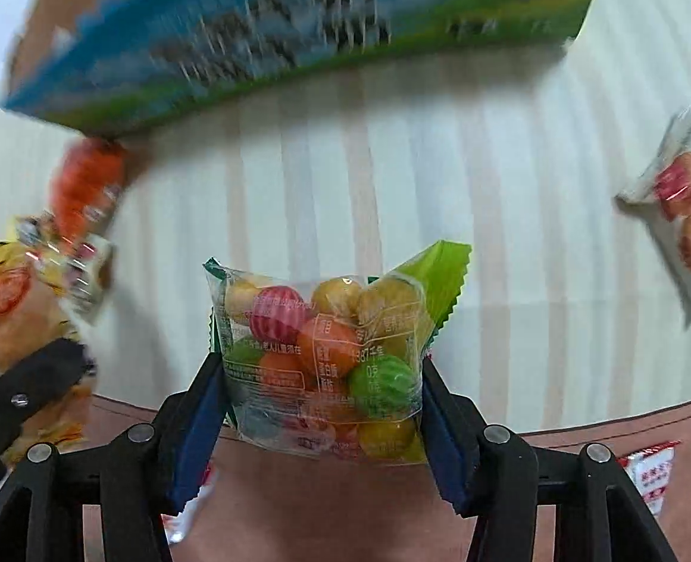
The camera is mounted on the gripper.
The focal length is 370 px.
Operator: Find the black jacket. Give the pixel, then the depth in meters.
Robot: Not in this picture.
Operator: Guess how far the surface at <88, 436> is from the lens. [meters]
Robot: 0.261
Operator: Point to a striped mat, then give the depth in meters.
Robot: <438, 171>, 0.174 metres
